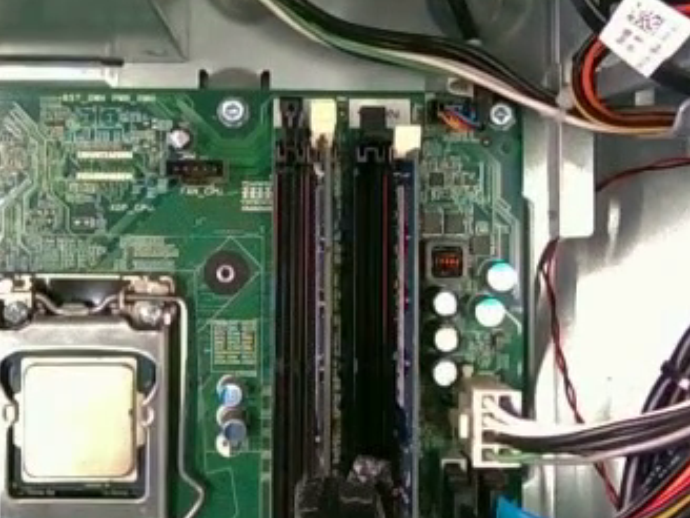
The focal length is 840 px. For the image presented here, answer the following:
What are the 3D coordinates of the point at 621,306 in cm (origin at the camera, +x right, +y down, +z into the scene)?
(8.0, 1.3, 25.0)

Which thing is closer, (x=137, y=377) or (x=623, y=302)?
(x=137, y=377)

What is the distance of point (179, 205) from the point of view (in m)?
0.223

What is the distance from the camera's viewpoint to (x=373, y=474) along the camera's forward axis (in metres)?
0.219

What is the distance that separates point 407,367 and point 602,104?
0.082 m

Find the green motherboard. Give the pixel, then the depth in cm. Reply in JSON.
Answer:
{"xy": [146, 198], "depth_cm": 22.2}

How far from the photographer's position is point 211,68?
230mm

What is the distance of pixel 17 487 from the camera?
21.8cm

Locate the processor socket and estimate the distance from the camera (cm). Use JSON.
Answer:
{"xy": [85, 415], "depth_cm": 21.7}

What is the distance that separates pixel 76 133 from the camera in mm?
219

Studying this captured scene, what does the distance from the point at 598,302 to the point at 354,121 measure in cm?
9.0

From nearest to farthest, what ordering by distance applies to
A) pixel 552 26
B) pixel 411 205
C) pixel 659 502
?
1. pixel 659 502
2. pixel 411 205
3. pixel 552 26

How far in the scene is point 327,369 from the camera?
22.3 centimetres

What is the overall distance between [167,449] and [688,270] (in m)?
0.157

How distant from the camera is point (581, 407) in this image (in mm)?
248

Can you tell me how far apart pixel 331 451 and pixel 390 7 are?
0.123m

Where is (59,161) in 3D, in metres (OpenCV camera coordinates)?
(-0.077, -0.026, 0.219)

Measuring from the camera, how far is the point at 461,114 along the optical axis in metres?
0.222

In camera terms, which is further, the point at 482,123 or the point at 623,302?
the point at 623,302
